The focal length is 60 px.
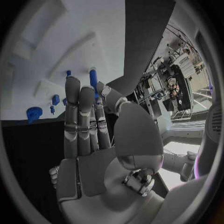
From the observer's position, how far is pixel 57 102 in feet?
0.431

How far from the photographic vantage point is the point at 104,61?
4.85 inches

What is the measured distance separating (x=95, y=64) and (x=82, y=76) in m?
0.039

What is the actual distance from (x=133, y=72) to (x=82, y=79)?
19.7 cm

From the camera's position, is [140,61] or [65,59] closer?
[65,59]

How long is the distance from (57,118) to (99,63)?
36.1 cm

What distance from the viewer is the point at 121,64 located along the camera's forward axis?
0.158 metres

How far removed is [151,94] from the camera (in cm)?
103.5

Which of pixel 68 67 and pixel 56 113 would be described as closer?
pixel 68 67

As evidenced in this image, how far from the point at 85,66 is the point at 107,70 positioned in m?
0.068

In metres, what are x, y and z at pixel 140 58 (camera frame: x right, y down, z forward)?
(0.096, -0.134, 0.156)

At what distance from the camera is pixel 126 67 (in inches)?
7.32

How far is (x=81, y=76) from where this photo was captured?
0.128 m

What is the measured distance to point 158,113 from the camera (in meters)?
1.061

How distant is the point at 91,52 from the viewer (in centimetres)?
9.0

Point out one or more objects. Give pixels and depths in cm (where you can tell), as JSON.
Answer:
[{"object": "tall blue peg", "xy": [93, 79], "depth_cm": 11.8}, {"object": "knurled blue knob", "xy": [34, 113]}]

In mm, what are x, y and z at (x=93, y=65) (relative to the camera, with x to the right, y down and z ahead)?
(-37, -79, 120)

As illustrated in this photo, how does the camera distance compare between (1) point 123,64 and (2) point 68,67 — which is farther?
(1) point 123,64
